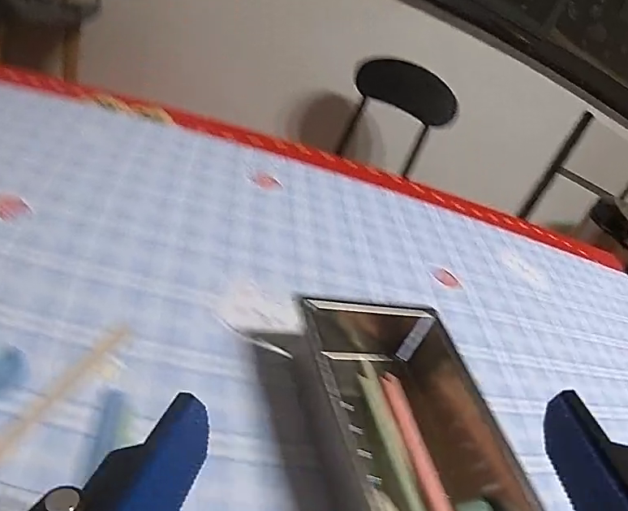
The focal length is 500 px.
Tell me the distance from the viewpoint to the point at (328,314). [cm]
Maybe 27.9 cm.

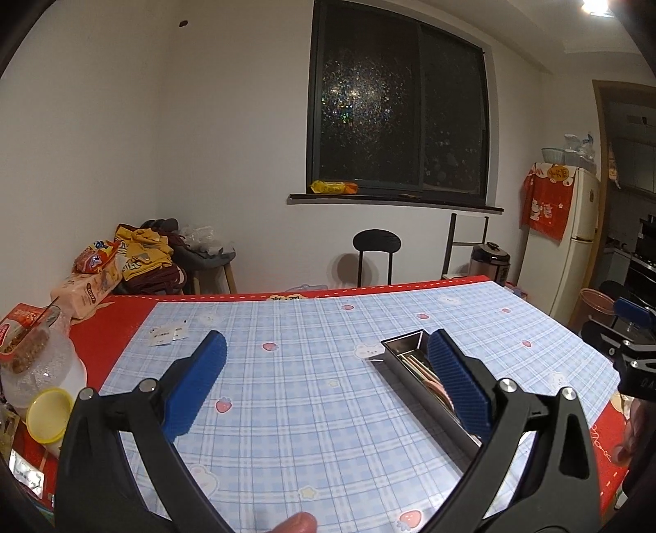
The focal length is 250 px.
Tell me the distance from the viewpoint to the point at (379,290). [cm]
Maybe 69.3 cm.

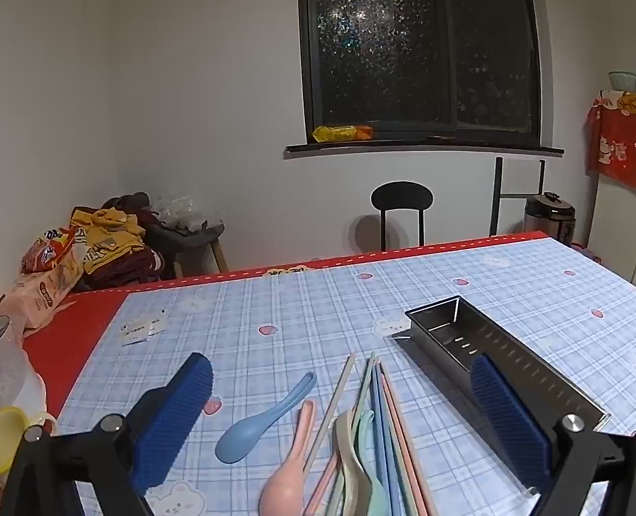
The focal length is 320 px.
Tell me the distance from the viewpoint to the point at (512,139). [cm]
Maybe 148.7 cm.

